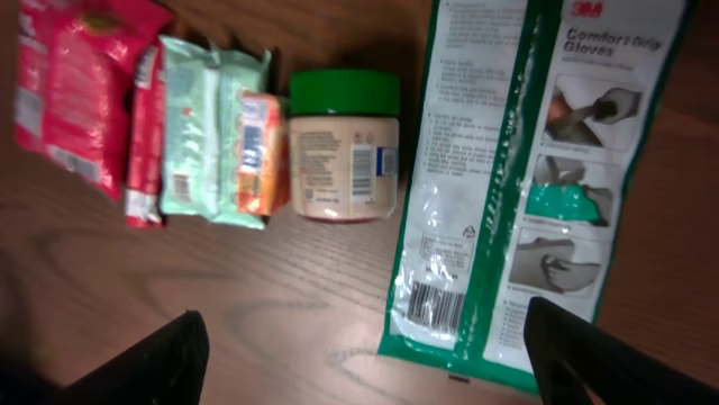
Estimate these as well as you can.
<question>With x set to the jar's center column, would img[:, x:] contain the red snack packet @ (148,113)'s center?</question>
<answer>no</answer>
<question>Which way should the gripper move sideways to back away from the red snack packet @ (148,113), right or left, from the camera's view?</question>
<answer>right</answer>
